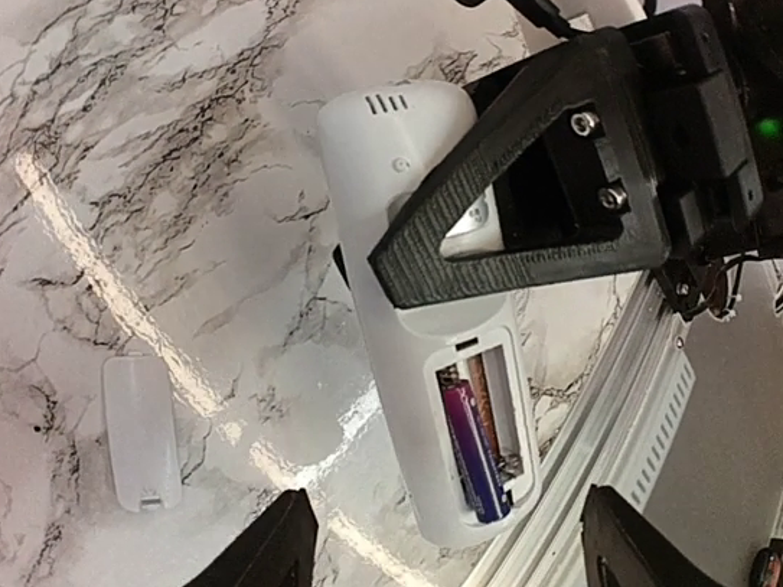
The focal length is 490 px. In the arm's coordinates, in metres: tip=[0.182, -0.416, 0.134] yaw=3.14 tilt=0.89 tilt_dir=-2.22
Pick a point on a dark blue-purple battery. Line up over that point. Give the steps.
Dark blue-purple battery: at (483, 489)
Where the gripper would land: (276, 448)
Gap right in the image ≈ 0.029 m
Gap up in the image ≈ -0.003 m
Image right, in the arm's axes = (cos(yaw), sin(yaw)) = (cos(3.14), sin(3.14)) = (-1.000, 0.002)
Image up, in the arm's axes = (-sin(yaw), cos(yaw)) = (-0.002, -1.000)
Move = gap right * image right + gap up * image up = 0.029 * (-1.000, 0.002) + (-0.003) * (-0.002, -1.000) = (-0.029, 0.003) m
Goal = tip + move = (0.182, -0.416) + (-0.029, 0.003) = (0.153, -0.413) m
Distance to move = sqrt((-0.029)^2 + 0.003^2) = 0.029 m
Lined up already (within 0.02 m)? 0.029 >= 0.02, so no
